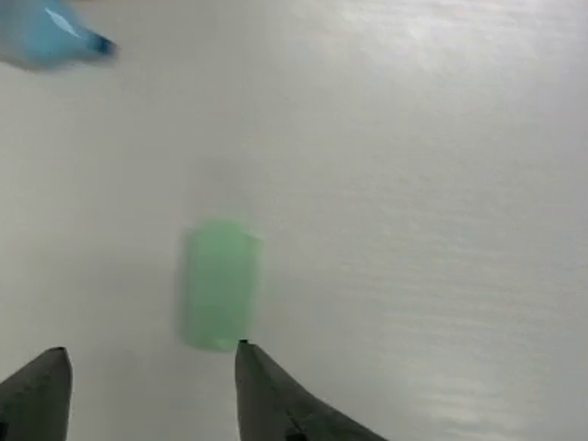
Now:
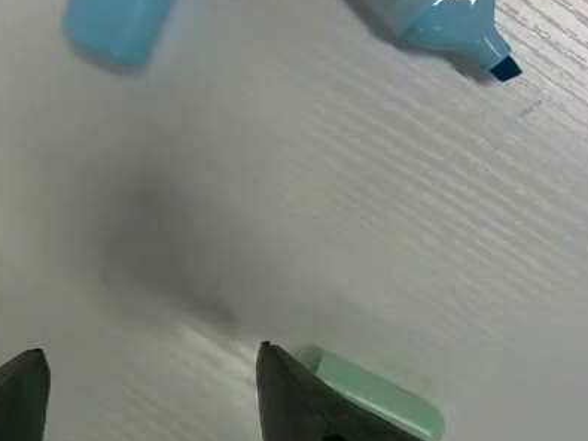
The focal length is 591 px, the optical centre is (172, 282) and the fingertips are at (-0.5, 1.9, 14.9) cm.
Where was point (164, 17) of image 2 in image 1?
out of view
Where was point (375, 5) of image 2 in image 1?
[6, 53]
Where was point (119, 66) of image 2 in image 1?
out of view
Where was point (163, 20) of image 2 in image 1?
out of view
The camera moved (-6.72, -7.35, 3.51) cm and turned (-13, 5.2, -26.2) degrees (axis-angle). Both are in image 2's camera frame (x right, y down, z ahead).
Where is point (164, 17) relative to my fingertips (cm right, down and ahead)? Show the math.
Same point in image 1: out of view, so can't triangulate
Estimated depth ~ 14.4 cm
Right of the camera = (x - centre x) * depth / focal length = (164 - 172) * 14.4 / 591 = -0.2 cm
Down from the camera = (y - centre y) * depth / focal length = (17 - 282) * 14.4 / 591 = -6.5 cm
From the fingertips = (right, down, depth) - fingertips = (-0.2, -6.5, 14.4) - (-0.5, 1.9, 14.9) = (0.3, -8.4, -0.5) cm
Between the fingers? no
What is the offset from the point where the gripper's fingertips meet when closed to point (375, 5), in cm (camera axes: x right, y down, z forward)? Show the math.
Same point in image 1: (6, 53)
Lens distortion: small
With the camera's turn undone = (6, 53) rotated by (13, -5.2, 26.2) degrees = (93, -198)
Disparity in x = 93 - 375 = -282 px
Pixels from centre = 93 - 172 = -79 px
Depth = (focal length * move right - pixels from centre * move ahead) / disparity = (591 * (-6.72) - (-79) * 3.51) / (-282) = (-3971.52 - (-277.29)) / (-282) = -3694.23 / (-282) = 13.1 cm
Right of the camera = (x - centre x) * depth / focal length = (375 - 172) * 13.1 / 591 = 4.5 cm
Down from the camera = (y - centre y) * depth / focal length = (5 - 282) * 13.1 / 591 = -6.1 cm
From the fingertips = (right, down, depth) - fingertips = (4.5, -6.1, 13.1) - (-0.5, 1.9, 14.9) = (5.0, -8.0, -1.8) cm
Between the fingers? no
